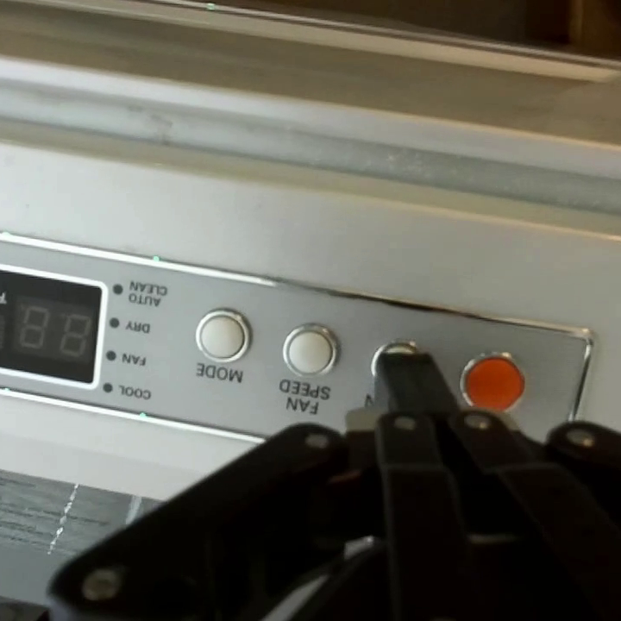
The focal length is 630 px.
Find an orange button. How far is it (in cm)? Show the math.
Location: (494, 383)
Edge pixels: (461, 383), (524, 383)
Size in pixels = 524 - 461 = 63 px
Real size ~ 1.8 cm
Distance = focal length * real size / size in pixels = 630 * 1.8 / 63 = 18.0 cm
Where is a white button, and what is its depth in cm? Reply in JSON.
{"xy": [398, 348], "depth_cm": 18.0}
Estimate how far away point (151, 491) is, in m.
0.196
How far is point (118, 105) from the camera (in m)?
0.188
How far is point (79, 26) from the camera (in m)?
0.251
